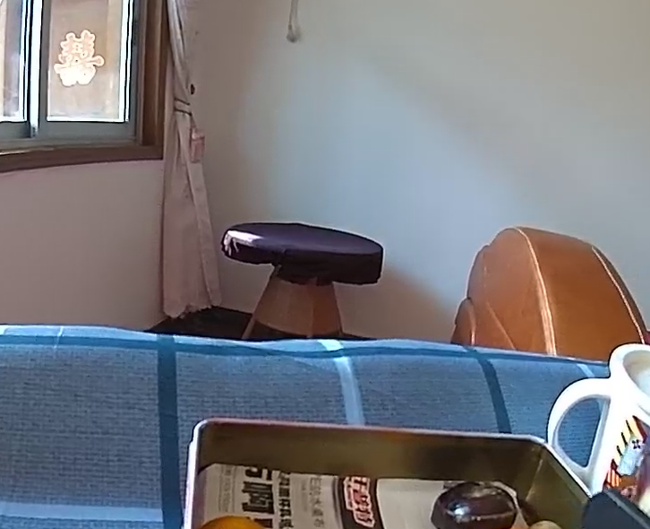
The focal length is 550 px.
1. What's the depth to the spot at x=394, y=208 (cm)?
About 245.5 centimetres.
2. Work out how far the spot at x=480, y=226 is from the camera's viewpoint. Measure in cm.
Maybe 239.3 centimetres.
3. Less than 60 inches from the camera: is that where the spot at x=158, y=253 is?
no
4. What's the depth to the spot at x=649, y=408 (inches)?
I'd say 10.0 inches.
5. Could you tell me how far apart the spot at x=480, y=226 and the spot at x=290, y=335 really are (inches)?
Roughly 39.6 inches in a straight line.
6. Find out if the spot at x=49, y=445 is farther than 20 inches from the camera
no
